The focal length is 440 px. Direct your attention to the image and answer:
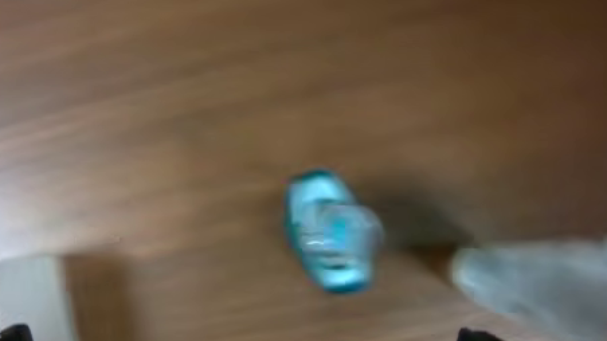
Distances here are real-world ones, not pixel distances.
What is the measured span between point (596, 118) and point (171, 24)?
38.8cm

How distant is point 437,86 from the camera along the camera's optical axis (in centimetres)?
40.6

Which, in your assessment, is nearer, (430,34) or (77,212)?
(77,212)

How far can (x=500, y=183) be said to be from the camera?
39.8 cm

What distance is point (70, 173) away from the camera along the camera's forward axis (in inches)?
14.87

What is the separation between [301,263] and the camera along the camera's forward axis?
38.0cm

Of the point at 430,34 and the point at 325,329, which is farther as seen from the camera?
the point at 430,34

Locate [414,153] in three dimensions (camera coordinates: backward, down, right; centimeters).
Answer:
(-39.7, -1.4, 9.6)

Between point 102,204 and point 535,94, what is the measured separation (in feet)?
1.305

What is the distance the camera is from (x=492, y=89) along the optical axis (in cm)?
40.8

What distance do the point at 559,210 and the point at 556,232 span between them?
2.0 cm

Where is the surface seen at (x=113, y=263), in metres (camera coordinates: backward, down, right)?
(-0.371, 0.083, -0.170)

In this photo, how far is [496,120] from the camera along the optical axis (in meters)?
0.405

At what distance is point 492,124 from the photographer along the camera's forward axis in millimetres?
404

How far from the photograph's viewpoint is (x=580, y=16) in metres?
0.420

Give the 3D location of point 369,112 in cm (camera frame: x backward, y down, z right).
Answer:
(-40.0, -5.2, 5.8)

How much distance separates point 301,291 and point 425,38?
9.93 inches

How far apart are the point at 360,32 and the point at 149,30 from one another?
194mm

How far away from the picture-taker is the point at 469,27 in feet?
1.358

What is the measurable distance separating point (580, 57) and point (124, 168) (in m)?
0.419

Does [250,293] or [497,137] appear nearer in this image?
[250,293]
